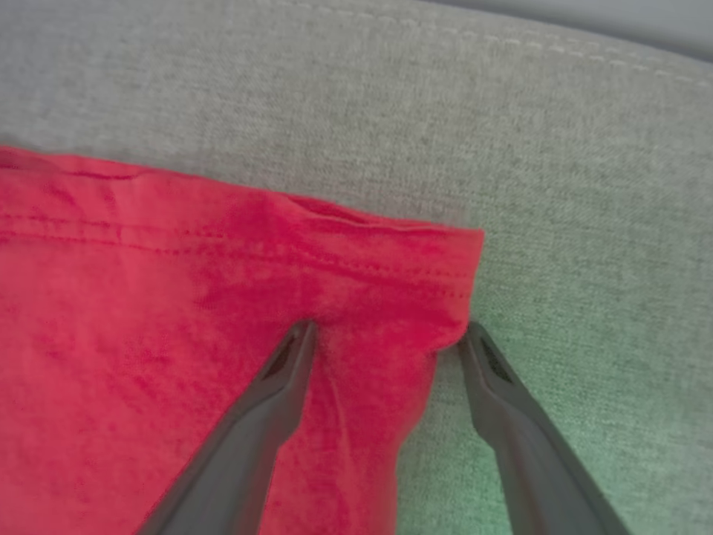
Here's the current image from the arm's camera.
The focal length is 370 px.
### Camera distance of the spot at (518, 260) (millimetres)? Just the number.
114

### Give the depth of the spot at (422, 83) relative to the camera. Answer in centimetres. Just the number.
12.0

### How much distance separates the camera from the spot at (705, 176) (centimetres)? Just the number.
10.7

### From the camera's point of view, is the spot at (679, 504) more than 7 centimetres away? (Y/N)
Y

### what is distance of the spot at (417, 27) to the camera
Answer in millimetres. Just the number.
122

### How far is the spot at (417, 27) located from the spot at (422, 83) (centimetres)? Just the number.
2.1

